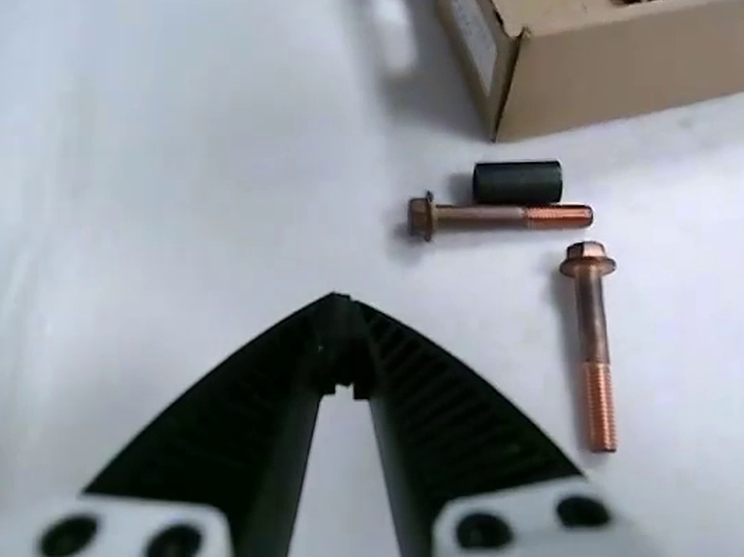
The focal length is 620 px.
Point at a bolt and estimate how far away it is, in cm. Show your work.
Position in the image: (586, 265)
Edge pixels: (587, 241), (588, 444)
Span in the image = √((588 - 587)² + (444 - 241)²) = 203 px
True span ≈ 7.0 cm
Distance = focal length · true span / span in the image = 620 · 7.0 / 203 = 21.4 cm
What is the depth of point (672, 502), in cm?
20.3
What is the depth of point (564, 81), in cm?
24.9
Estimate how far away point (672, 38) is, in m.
0.245
